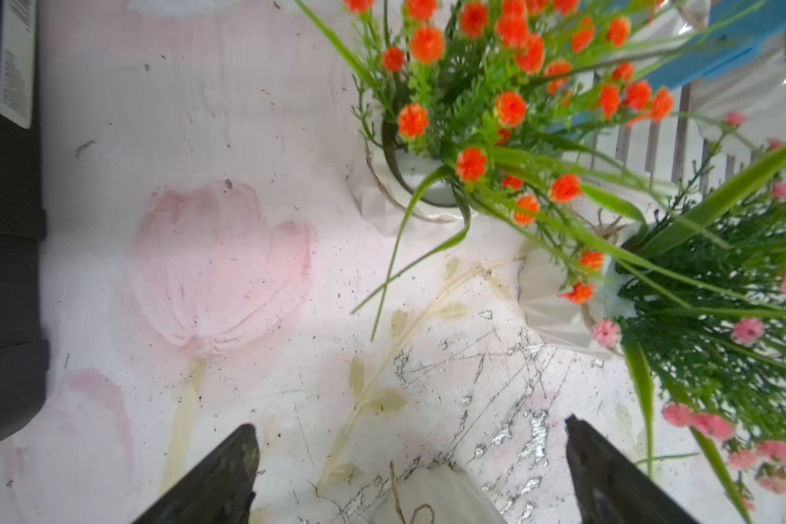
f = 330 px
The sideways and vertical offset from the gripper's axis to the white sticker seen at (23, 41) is 0.22 m left and 0.10 m up.
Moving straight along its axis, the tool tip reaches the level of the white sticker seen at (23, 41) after 0.15 m.
